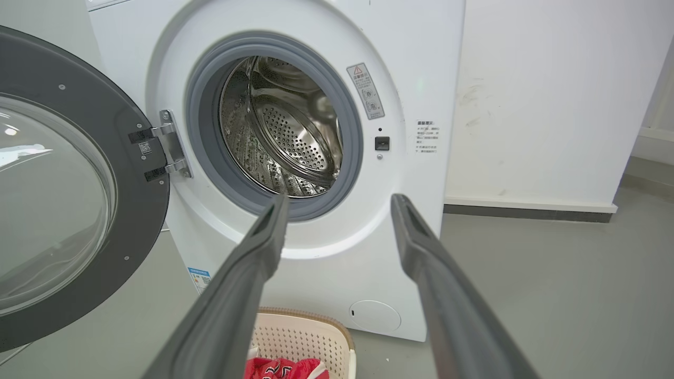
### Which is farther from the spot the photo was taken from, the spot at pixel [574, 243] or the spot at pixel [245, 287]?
the spot at pixel [574, 243]

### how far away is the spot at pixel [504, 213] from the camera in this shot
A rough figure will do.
99 centimeters

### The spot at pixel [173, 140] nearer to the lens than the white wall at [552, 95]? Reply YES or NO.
YES

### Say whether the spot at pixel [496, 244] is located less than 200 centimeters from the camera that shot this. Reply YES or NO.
YES

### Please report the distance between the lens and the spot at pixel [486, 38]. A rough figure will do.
77 centimeters

